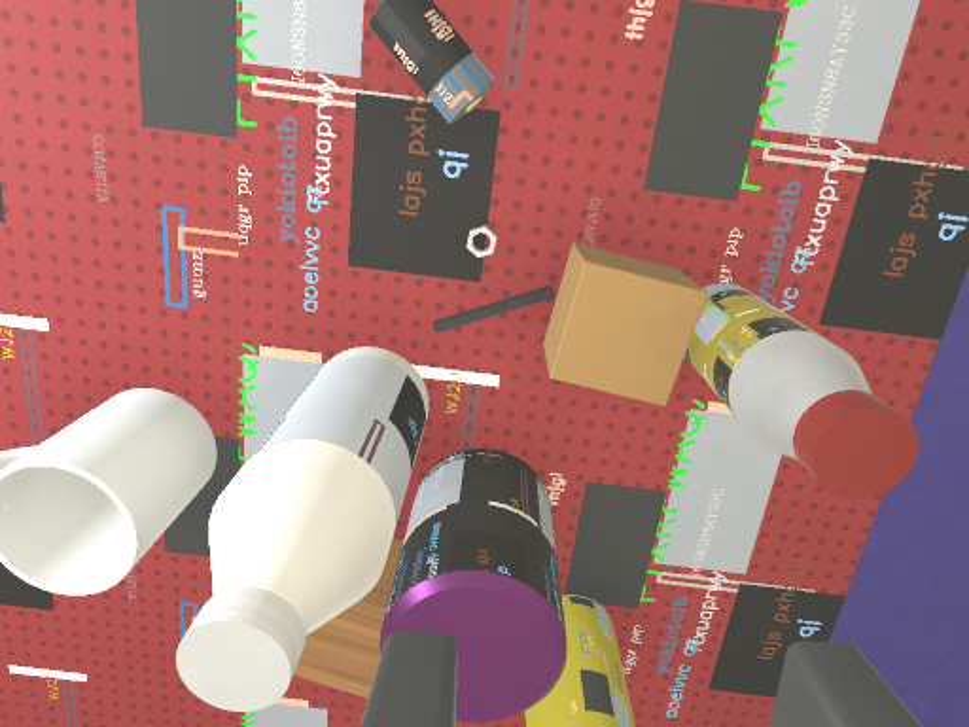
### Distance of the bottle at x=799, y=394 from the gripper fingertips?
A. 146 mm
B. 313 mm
A

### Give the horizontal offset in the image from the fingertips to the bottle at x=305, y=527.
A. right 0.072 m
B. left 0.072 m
B

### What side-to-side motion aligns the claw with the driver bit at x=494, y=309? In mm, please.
Left 13 mm.

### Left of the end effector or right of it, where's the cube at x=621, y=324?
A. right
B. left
A

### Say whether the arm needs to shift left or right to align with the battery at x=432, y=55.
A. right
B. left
B

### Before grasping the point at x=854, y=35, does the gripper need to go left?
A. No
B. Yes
A

